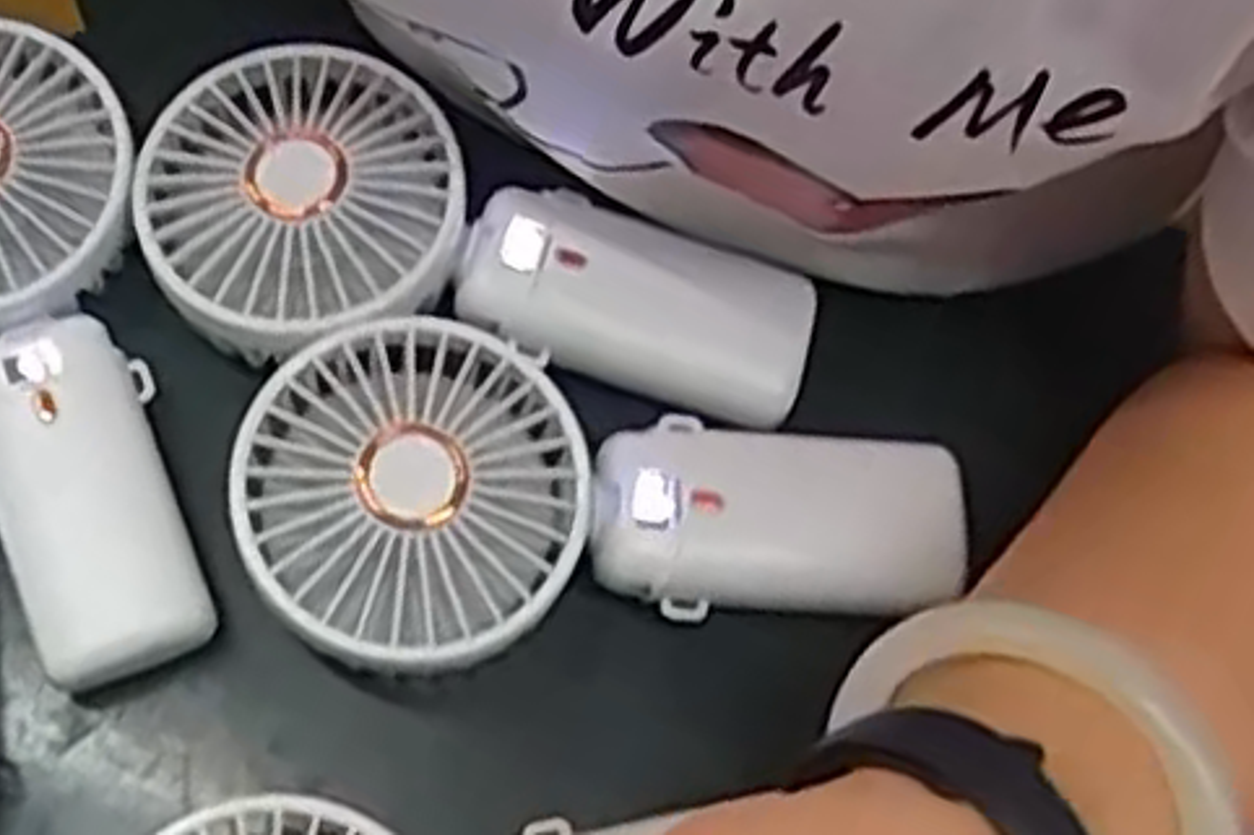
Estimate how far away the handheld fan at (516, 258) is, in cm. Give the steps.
Opposite edges: (133, 192), (815, 288)
Real size ≈ 18.6 cm
Apparent size = √((815 - 133)² + (288 - 192)²) = 689 px
Focal length ≈ 1540 px
Distance from the camera = focal length · real size / apparent size = 1540 · 18.6 / 689 = 41.6 cm
